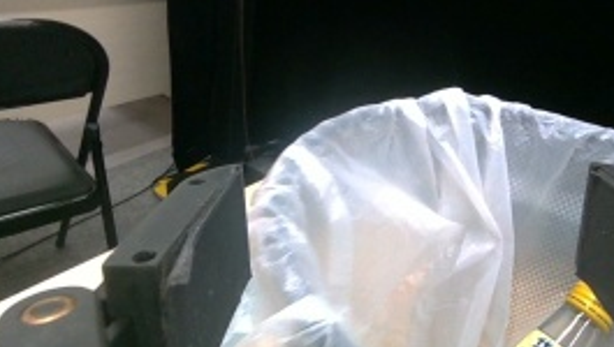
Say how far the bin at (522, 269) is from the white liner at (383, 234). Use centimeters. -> 10.9 cm
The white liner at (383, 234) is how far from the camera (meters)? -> 0.249 m
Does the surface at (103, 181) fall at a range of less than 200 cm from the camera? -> Yes
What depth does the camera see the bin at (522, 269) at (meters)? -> 0.297 m
